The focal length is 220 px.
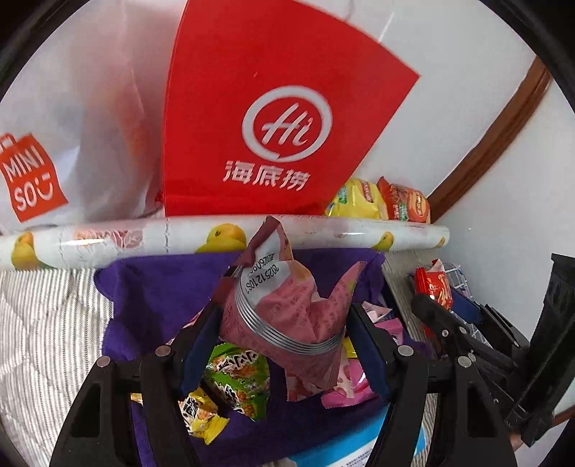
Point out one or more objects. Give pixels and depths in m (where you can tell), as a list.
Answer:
- red paper bag (273,118): 0.171 m
- purple cloth (154,287): 0.193 m
- green packet (237,380): 0.147 m
- blue box (359,445)
- white Miniso bag (46,143)
- pink snack packet (287,316): 0.083 m

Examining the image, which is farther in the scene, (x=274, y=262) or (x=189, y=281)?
(x=189, y=281)

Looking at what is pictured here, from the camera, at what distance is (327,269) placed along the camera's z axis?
0.937 feet

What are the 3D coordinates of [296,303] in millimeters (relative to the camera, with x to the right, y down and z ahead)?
(5, 22, 89)

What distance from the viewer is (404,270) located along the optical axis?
0.38 m

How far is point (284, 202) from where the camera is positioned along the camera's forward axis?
0.897ft

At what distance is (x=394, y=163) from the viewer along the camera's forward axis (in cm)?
41.8

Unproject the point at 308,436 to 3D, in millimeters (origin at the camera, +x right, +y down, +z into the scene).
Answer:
(24, 176, 151)

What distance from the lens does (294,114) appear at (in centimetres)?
17.1

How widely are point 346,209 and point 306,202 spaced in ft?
0.30

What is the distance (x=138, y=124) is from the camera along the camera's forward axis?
6.47 inches

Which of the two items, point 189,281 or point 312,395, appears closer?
point 312,395

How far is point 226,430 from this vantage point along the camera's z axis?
0.483 ft

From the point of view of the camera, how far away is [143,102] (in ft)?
0.59

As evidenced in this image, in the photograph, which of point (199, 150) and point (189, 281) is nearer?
point (199, 150)

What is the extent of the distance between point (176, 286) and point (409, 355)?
0.21 metres

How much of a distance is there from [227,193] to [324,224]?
0.12m

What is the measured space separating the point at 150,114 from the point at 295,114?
0.595 ft
